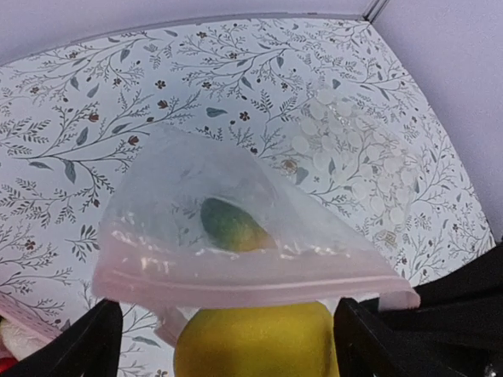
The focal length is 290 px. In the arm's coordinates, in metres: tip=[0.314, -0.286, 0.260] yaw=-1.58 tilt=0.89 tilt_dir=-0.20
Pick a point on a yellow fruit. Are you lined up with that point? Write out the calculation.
Yellow fruit: pixel (278, 340)
Where the gripper would land, going straight down: (227, 315)
Error right in the image ≈ 0.017 m
Error up in the image ≈ -0.010 m
Image right, in the arm's axes = (cos(yaw), sin(yaw)) = (cos(-1.58), sin(-1.58)) = (-0.009, -1.000)
Image up, in the arm's axes = (-sin(yaw), cos(yaw)) = (1.000, -0.009)
Move = error right · image right + error up · image up = 0.017 · (-0.009, -1.000) + (-0.010) · (1.000, -0.009) = (-0.010, -0.017) m
Target = tip + move = (0.314, -0.286) + (-0.010, -0.017) = (0.304, -0.303) m
Distance to move = √((-0.010)² + (-0.017)²) = 0.01972 m
Lined up (within 0.02 m)? 0.01972 < 0.02, so yes
